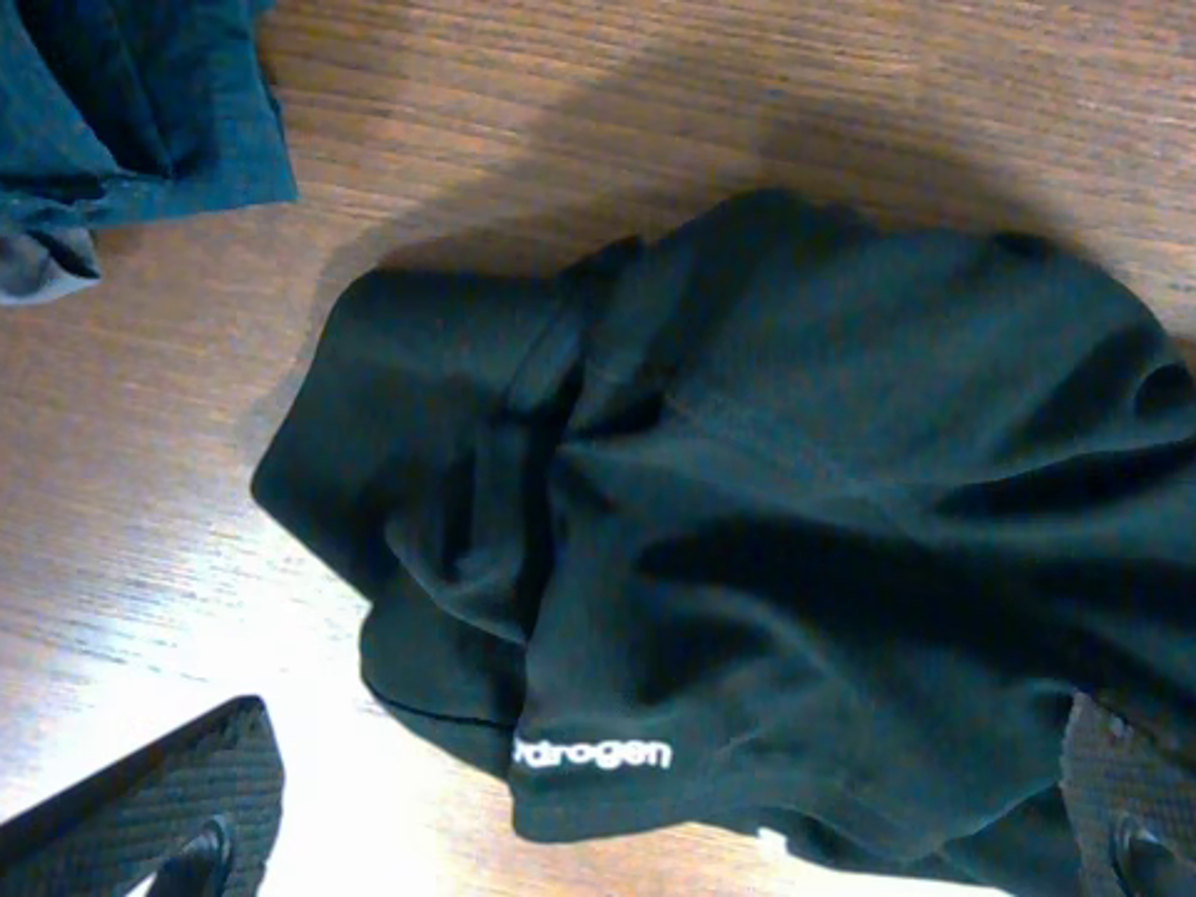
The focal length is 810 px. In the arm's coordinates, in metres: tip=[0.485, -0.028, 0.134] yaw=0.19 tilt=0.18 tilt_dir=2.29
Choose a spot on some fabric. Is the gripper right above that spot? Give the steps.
Fabric: pixel (778, 494)
Going straight down, the gripper lands at: (717, 456)
Gap right in the image ~ 0.016 m
Gap up in the image ~ -0.013 m
Image right, in the arm's axes = (cos(yaw), sin(yaw)) = (cos(0.19), sin(0.19)) = (0.982, 0.189)
Image up, in the arm's axes = (-sin(yaw), cos(yaw)) = (-0.189, 0.982)
Move = gap right * image right + gap up * image up = 0.016 * (0.982, 0.189) + (-0.013) * (-0.189, 0.982) = (0.018, -0.010) m
Goal = tip + move = (0.485, -0.028) + (0.018, -0.010) = (0.503, -0.038) m
Length of the move = sqrt(0.018**2 + (-0.010)**2) = 0.021 m
Lined up (within 0.02 m)? 0.021 >= 0.02, so no
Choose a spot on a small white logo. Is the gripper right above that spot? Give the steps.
Small white logo: pixel (539, 756)
Going straight down, the gripper lands at: (717, 456)
Gap right in the image ~ -0.045 m
Gap up in the image ~ -0.081 m
Image right, in the arm's axes = (cos(yaw), sin(yaw)) = (cos(0.19), sin(0.19)) = (0.982, 0.189)
Image up, in the arm's axes = (-sin(yaw), cos(yaw)) = (-0.189, 0.982)
Move = gap right * image right + gap up * image up = -0.045 * (0.982, 0.189) + (-0.081) * (-0.189, 0.982) = (-0.029, -0.088) m
Goal = tip + move = (0.485, -0.028) + (-0.029, -0.088) = (0.456, -0.116) m
Length of the move = sqrt((-0.029)**2 + (-0.088)**2) = 0.093 m
Lined up (within 0.02 m)? 0.093 >= 0.02, so no
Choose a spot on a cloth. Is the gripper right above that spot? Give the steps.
Cloth: pixel (130, 140)
Going straight down, the gripper lands at: (717, 456)
Gap right in the image ~ -0.136 m
Gap up in the image ~ 0.073 m
Image right, in the arm's axes = (cos(yaw), sin(yaw)) = (cos(0.19), sin(0.19)) = (0.982, 0.189)
Image up, in the arm's axes = (-sin(yaw), cos(yaw)) = (-0.189, 0.982)
Move = gap right * image right + gap up * image up = -0.136 * (0.982, 0.189) + 0.073 * (-0.189, 0.982) = (-0.147, 0.046) m
Goal = tip + move = (0.485, -0.028) + (-0.147, 0.046) = (0.338, 0.018) m
Length of the move = sqrt((-0.147)**2 + 0.046**2) = 0.154 m
Lined up (within 0.02 m)? 0.154 >= 0.02, so no
